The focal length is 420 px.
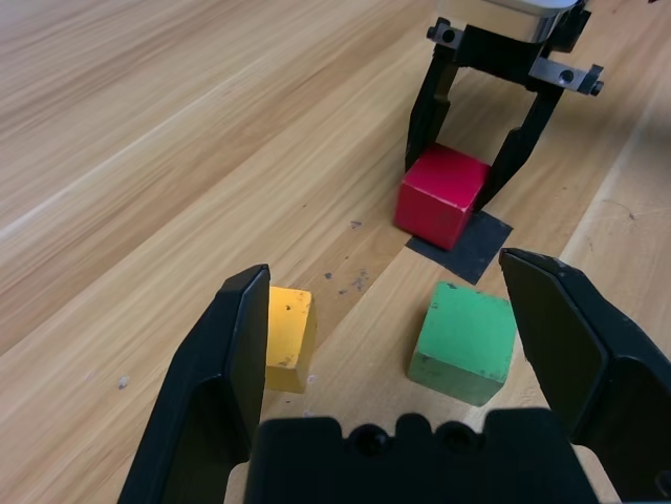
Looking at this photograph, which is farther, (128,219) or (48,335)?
(128,219)

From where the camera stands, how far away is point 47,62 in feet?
1.302

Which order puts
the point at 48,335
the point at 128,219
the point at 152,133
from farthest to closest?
1. the point at 152,133
2. the point at 128,219
3. the point at 48,335

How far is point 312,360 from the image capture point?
0.223 m

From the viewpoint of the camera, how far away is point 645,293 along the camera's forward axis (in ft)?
0.782

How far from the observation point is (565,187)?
286 mm

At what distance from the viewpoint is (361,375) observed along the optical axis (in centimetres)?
21.8

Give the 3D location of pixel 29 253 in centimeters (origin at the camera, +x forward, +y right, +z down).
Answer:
(26.9, -20.2, 0.1)

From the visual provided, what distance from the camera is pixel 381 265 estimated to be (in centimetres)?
25.6

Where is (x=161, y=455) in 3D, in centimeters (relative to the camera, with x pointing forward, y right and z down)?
(6.5, -2.8, 3.2)

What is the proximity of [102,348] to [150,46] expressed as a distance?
315 millimetres

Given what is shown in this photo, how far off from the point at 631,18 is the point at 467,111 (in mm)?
225

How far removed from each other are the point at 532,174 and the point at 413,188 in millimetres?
116

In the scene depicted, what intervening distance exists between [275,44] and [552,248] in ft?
1.022

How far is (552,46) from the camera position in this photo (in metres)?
0.203

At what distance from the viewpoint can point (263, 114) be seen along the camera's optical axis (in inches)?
13.41

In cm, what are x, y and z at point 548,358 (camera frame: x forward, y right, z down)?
(10.0, 5.1, 2.6)

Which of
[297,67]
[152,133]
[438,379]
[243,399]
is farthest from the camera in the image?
[297,67]

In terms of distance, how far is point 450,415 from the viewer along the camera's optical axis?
205 mm

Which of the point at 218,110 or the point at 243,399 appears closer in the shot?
the point at 243,399

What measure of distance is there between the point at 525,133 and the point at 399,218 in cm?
8.5

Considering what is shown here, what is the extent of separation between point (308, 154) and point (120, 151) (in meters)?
0.149
